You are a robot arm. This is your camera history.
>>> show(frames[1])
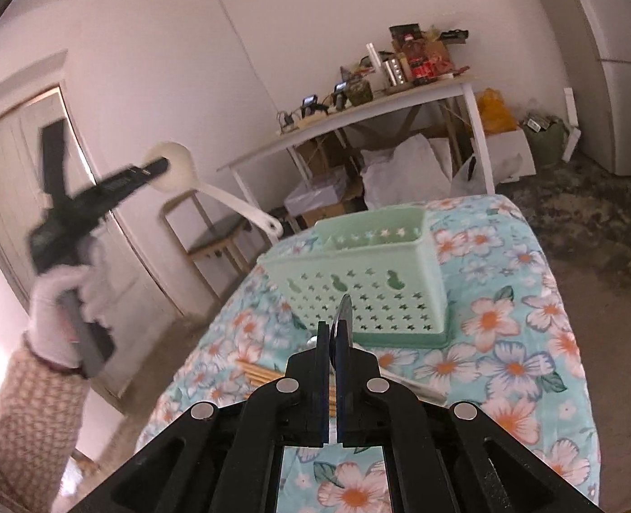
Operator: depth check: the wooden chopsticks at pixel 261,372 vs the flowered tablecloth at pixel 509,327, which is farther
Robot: The wooden chopsticks.
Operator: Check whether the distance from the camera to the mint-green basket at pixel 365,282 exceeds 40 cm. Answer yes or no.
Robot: No.
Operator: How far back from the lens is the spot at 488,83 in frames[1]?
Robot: 138.2 cm.
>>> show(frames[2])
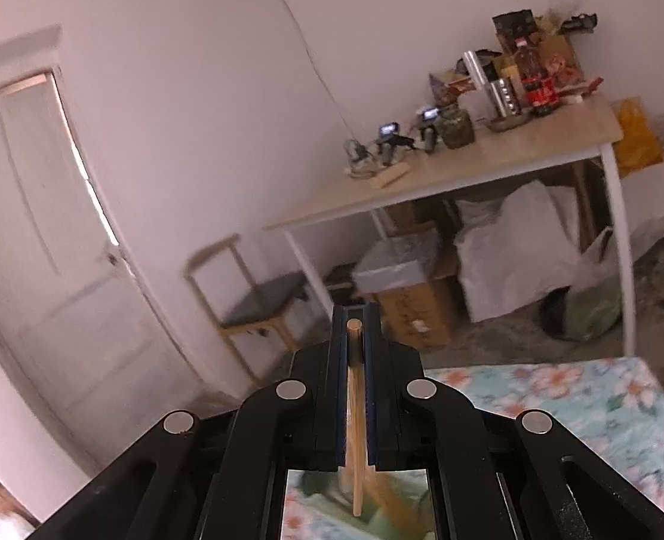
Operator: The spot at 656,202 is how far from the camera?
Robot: 105.7 cm.
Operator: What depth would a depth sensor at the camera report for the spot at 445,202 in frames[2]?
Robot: 193.9 cm.
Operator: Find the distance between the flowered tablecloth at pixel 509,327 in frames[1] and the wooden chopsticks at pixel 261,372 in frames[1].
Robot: 30.0 cm.
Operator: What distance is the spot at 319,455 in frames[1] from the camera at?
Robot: 21.7 cm.
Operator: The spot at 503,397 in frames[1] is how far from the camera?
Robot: 17.9 cm.
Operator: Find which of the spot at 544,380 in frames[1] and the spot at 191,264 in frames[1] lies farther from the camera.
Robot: The spot at 191,264 in frames[1].
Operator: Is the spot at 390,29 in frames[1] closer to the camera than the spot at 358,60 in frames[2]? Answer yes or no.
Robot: Yes.
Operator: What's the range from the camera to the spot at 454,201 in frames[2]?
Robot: 183.2 cm.
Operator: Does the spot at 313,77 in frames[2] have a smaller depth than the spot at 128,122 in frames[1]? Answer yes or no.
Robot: No.
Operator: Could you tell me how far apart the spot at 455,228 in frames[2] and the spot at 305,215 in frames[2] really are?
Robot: 70.7 cm.
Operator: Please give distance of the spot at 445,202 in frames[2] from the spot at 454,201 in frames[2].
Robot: 10.9 cm.
